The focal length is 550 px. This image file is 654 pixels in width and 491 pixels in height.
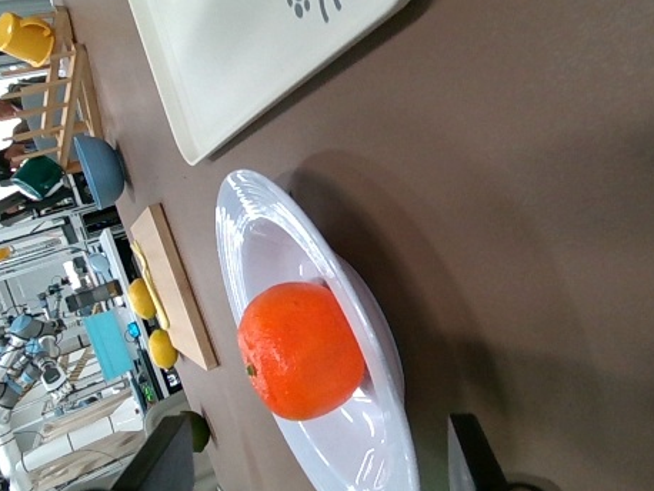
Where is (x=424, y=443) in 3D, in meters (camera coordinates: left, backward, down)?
(-0.051, -0.285, 0.102)

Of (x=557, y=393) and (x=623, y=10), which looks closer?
(x=623, y=10)

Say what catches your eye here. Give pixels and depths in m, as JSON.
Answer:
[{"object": "plate", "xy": [353, 458], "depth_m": 0.325}]

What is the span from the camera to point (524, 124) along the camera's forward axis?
0.158 metres

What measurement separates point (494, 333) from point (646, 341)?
6.3cm

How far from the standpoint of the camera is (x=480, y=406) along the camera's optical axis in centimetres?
22.8

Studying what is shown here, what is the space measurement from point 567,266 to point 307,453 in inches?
10.18

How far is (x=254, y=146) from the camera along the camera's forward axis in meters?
0.366

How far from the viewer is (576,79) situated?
138mm

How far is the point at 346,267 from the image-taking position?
285 mm

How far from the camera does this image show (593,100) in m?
0.136

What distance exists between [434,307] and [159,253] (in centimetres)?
65.8

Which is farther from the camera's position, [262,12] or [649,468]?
[262,12]

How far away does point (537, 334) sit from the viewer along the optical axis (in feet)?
0.600

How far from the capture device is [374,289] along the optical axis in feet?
0.912

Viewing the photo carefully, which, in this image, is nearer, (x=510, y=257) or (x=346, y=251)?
(x=510, y=257)

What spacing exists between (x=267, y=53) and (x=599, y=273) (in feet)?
0.672

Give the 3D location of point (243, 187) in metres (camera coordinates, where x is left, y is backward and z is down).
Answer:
(0.044, -0.294, -0.031)
